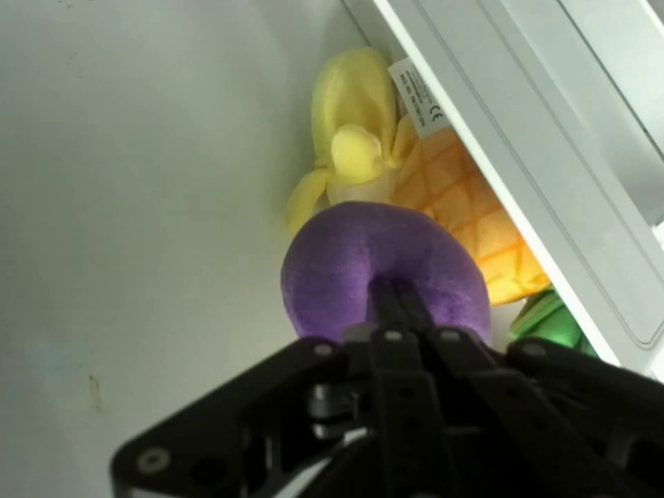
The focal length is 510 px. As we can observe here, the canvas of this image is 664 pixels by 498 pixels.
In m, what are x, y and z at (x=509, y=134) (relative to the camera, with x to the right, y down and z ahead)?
(0.077, -0.050, 0.228)

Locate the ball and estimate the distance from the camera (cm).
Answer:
(328, 269), 17.2 cm

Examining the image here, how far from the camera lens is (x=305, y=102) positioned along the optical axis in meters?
0.389

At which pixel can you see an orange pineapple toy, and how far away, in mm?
(466,200), 250 mm

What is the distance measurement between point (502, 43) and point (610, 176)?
0.084 metres

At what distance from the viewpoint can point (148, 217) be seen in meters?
0.306

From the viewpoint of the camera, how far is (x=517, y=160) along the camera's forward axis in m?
0.223

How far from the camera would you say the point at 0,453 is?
0.780 feet

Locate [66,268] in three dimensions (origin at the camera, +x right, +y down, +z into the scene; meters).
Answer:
(-0.148, 0.011, 0.274)

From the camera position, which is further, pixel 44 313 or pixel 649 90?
pixel 649 90

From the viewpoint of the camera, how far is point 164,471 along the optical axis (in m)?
0.082

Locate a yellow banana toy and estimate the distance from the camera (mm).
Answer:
[353, 104], 314 mm

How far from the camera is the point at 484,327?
173 mm

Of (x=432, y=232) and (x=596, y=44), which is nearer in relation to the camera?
(x=432, y=232)

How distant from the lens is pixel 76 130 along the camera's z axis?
0.297m

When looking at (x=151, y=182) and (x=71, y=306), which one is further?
(x=151, y=182)

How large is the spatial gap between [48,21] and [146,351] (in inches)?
8.45

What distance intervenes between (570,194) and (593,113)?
1.271 ft

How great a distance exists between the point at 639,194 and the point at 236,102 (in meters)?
0.418

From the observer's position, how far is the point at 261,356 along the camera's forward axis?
0.317 metres
